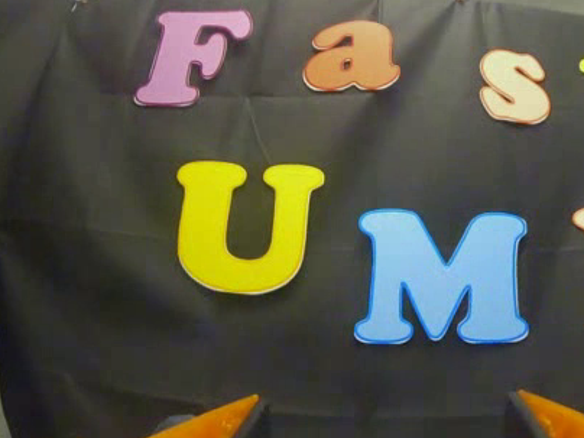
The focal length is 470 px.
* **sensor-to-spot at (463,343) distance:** 860 mm.
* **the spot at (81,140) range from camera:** 1122 mm.
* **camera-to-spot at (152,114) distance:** 1137 mm.
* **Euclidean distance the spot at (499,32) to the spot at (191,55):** 823 mm.
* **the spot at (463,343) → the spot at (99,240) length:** 833 mm.
